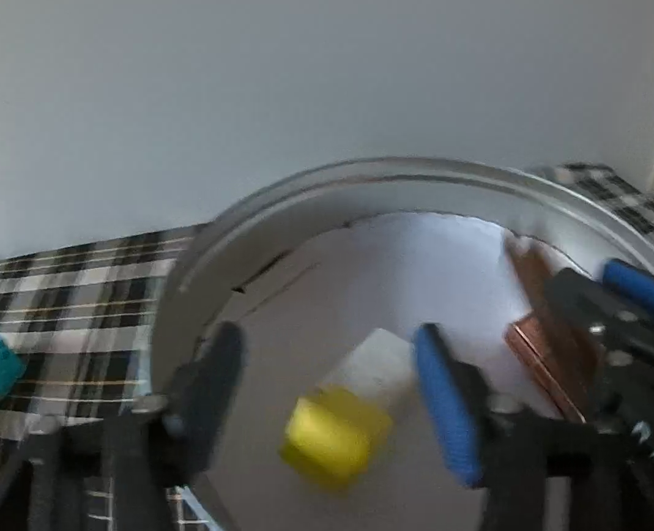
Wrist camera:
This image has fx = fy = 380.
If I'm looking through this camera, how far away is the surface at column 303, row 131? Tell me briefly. Estimated at 29 cm.
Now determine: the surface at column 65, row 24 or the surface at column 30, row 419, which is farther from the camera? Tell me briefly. The surface at column 65, row 24 sits farther back.
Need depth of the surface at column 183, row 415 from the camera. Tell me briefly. Around 8 cm.
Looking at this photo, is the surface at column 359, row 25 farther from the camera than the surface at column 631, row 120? No.
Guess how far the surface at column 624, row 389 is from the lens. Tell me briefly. About 7 cm.
